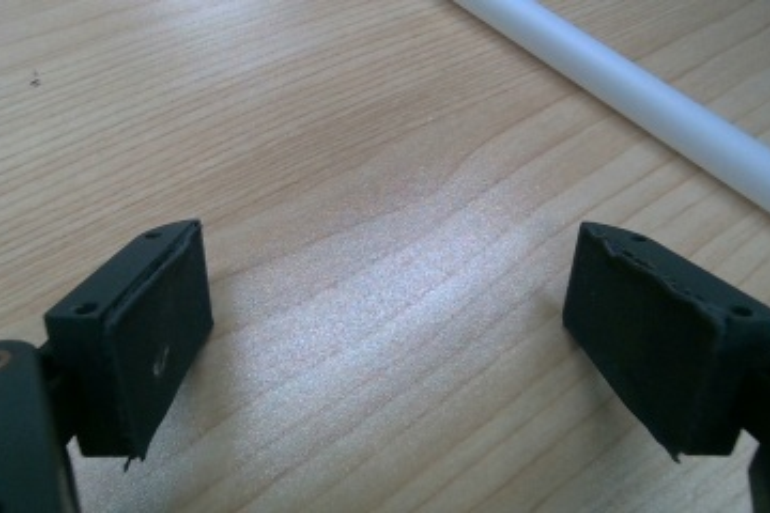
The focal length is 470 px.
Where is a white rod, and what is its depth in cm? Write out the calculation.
Position in the image: (760, 174)
Edges: (633, 120), (660, 79)
Apparent span = √((660 − 633)² + (120 − 79)²) = 49 px
True span ≈ 1.2 cm
Distance = focal length × true span ÷ apparent span = 470 × 1.2 ÷ 49 = 11.5 cm
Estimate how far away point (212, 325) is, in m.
0.10
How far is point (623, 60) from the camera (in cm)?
12.8
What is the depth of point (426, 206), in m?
0.12
